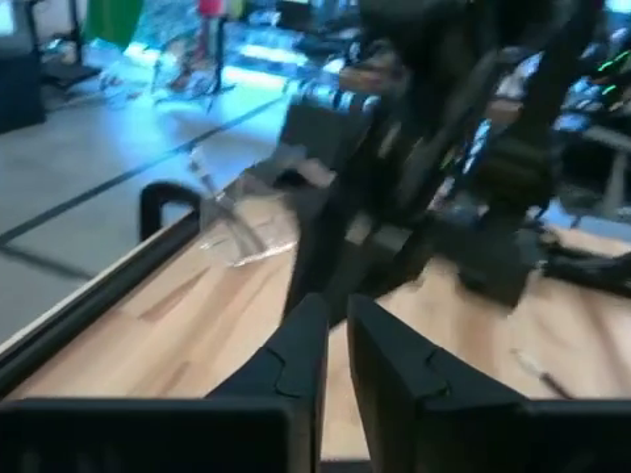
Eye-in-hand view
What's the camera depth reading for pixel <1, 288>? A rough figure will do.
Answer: 156cm
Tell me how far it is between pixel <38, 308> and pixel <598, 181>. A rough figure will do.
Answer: 229cm
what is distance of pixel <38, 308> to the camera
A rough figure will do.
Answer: 150cm
